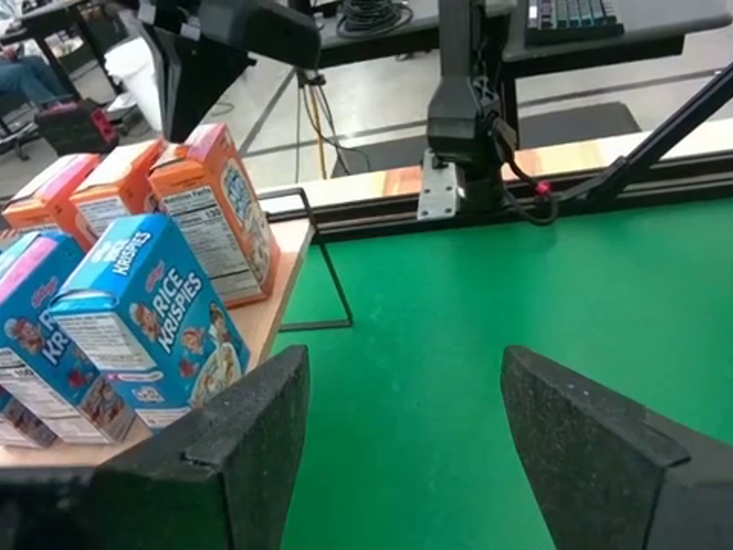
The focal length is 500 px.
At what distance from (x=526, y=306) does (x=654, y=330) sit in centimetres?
11.9

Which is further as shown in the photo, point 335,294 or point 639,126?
point 639,126

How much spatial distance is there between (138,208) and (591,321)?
16.38 inches

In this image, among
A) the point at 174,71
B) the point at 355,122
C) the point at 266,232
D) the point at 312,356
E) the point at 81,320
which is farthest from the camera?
the point at 355,122

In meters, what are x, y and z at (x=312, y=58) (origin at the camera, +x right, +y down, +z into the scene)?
(-0.031, -0.124, 0.284)

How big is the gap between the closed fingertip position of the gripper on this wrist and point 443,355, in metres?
0.399

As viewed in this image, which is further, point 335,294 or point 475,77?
point 335,294

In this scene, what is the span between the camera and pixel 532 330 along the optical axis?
19.45 inches

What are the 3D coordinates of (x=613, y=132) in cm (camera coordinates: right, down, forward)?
(116.7, -67.5, 234.4)

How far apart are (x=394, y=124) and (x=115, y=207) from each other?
2736 mm

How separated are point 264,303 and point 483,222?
1.143 ft

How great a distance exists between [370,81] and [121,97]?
6.350 ft

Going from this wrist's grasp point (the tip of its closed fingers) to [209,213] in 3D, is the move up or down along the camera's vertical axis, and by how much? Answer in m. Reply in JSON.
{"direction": "up", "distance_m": 0.063}

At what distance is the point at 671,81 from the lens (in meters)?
2.599

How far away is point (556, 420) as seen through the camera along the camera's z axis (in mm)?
82

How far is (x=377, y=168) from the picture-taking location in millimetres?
2559

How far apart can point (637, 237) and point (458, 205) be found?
21.4 cm

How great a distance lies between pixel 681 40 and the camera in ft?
2.746

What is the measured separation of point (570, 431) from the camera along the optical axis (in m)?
0.077

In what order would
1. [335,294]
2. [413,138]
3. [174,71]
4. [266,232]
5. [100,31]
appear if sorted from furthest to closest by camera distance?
[100,31]
[413,138]
[335,294]
[266,232]
[174,71]

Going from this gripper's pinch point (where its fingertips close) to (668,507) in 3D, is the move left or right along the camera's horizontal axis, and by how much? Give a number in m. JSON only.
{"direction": "right", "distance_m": 0.026}

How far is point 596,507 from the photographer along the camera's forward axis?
71mm

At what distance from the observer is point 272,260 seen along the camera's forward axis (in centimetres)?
41.5

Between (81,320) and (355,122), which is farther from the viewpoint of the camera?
(355,122)

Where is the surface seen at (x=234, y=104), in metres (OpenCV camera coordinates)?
(-1.022, -1.314, 3.811)

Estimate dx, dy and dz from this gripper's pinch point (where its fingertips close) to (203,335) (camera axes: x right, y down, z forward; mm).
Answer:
(-106, 16, 184)

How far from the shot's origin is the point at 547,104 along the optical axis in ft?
9.000
